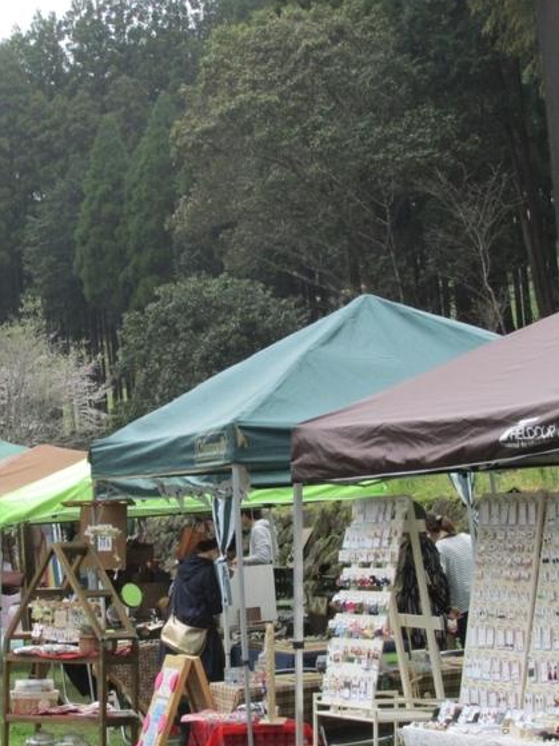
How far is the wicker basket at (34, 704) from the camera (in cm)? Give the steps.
Edge pixels: (8, 703), (60, 702)
Physical size ≈ 34.1 cm
Size in pixels = √((60 − 8)² + (703 − 702)²) = 52 px
Focal length ≈ 1510 px
Distance = focal length × physical size / size in pixels = 1510 × 34.1 / 52 = 990.2 cm
